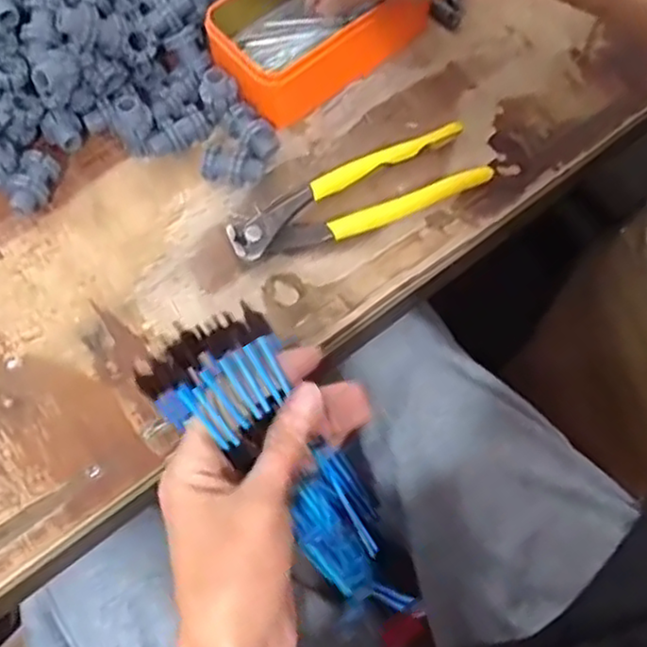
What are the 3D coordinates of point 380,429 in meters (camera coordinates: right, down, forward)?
(0.038, 0.071, 0.459)

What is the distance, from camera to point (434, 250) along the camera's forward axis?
0.419 metres

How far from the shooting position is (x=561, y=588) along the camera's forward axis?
1.481ft

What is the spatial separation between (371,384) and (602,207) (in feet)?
2.379

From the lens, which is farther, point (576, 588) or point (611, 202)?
point (611, 202)

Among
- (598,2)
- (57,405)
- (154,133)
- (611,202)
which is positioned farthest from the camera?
(611,202)

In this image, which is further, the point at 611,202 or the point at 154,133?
the point at 611,202

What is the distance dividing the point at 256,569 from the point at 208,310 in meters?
0.176

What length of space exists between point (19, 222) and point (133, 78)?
0.389 ft

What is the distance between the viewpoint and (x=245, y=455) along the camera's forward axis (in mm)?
322

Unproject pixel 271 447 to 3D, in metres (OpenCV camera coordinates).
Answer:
(-0.023, 0.055, 0.301)

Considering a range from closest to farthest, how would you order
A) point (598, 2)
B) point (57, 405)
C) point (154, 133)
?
1. point (598, 2)
2. point (57, 405)
3. point (154, 133)

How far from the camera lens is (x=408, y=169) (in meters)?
0.436

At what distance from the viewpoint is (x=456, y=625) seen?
0.484m

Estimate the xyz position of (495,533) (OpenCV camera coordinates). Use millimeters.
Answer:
(115, 140, 455)

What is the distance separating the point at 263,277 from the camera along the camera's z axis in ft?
1.353

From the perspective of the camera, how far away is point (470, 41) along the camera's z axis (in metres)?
0.475

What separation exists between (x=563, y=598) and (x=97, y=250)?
0.375 m

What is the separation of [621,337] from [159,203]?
0.401 m

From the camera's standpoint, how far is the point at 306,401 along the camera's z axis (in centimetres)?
30.8

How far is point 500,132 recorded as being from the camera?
444 mm

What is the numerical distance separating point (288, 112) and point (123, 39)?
0.108 meters
